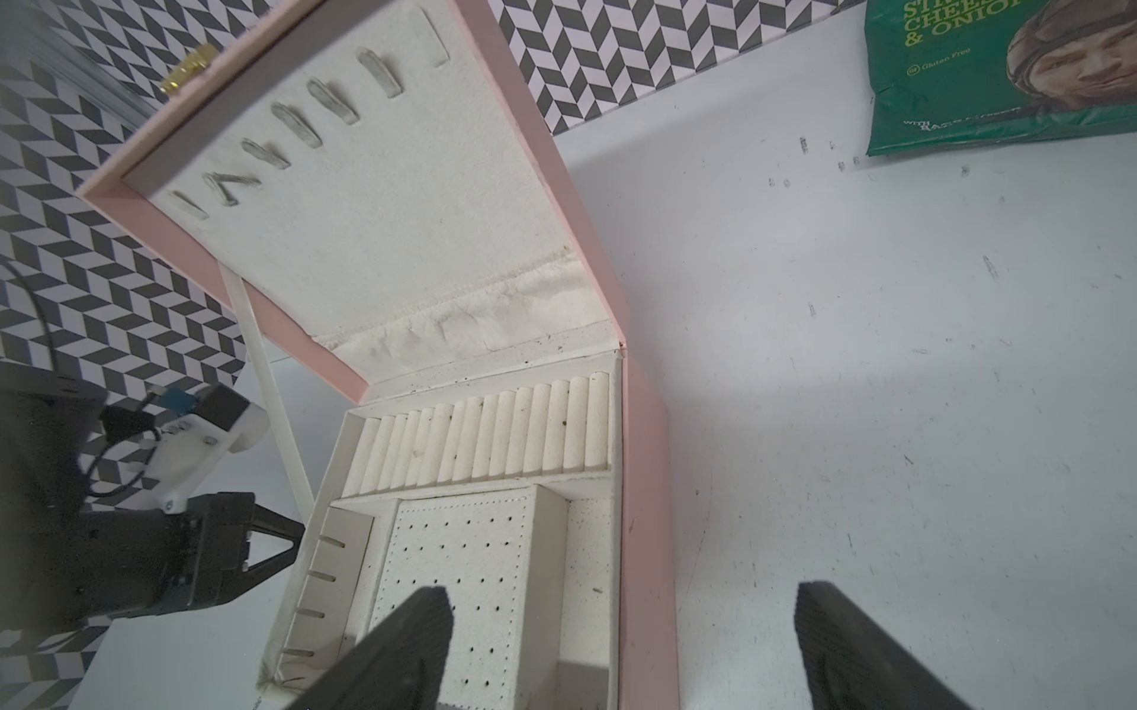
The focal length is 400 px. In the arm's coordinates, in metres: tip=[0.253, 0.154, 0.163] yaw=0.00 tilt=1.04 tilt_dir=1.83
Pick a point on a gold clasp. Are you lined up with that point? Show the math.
Gold clasp: pixel (203, 55)
Where the gripper would land if it went straight down: (714, 605)
Error right in the image ≈ -0.127 m
Error up in the image ≈ 0.167 m
Image right, in the arm's axes = (cos(yaw), sin(yaw)) = (cos(0.00), sin(0.00)) = (1.000, 0.000)
Image up, in the arm's axes = (-sin(yaw), cos(yaw)) = (0.000, 1.000)
Move = error right × image right + error up × image up = -0.127 × (1.000, 0.000) + 0.167 × (0.000, 1.000) = (-0.127, 0.167) m
Target = tip + move = (0.253, 0.154) + (-0.127, 0.167) = (0.126, 0.321) m
Distance to move = √((-0.127)² + 0.167²) = 0.210 m
Lined up (within 0.02 m)? 0.210 ≥ 0.02, so no
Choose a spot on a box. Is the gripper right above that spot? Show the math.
Box: pixel (349, 171)
Where the gripper would land if it went straight down: (714, 605)
Error right in the image ≈ -0.122 m
Error up in the image ≈ 0.173 m
Image right, in the arm's axes = (cos(yaw), sin(yaw)) = (cos(0.00), sin(0.00)) = (1.000, 0.000)
Image up, in the arm's axes = (-sin(yaw), cos(yaw)) = (0.000, 1.000)
Move = error right × image right + error up × image up = -0.122 × (1.000, 0.000) + 0.173 × (0.000, 1.000) = (-0.122, 0.173) m
Target = tip + move = (0.253, 0.154) + (-0.122, 0.173) = (0.131, 0.327) m
Distance to move = √((-0.122)² + 0.173²) = 0.212 m
Lined up (within 0.02 m)? 0.212 ≥ 0.02, so no
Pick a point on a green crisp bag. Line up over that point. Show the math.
Green crisp bag: pixel (980, 70)
Where the gripper would land if it went straight down: (714, 605)
Error right in the image ≈ 0.222 m
Error up in the image ≈ 0.294 m
Image right, in the arm's axes = (cos(yaw), sin(yaw)) = (cos(0.00), sin(0.00)) = (1.000, 0.000)
Image up, in the arm's axes = (-sin(yaw), cos(yaw)) = (0.000, 1.000)
Move = error right × image right + error up × image up = 0.222 × (1.000, 0.000) + 0.294 × (0.000, 1.000) = (0.222, 0.294) m
Target = tip + move = (0.253, 0.154) + (0.222, 0.294) = (0.475, 0.448) m
Distance to move = √(0.222² + 0.294²) = 0.368 m
Lined up to begin with (within 0.02 m)? 0.368 ≥ 0.02, so no
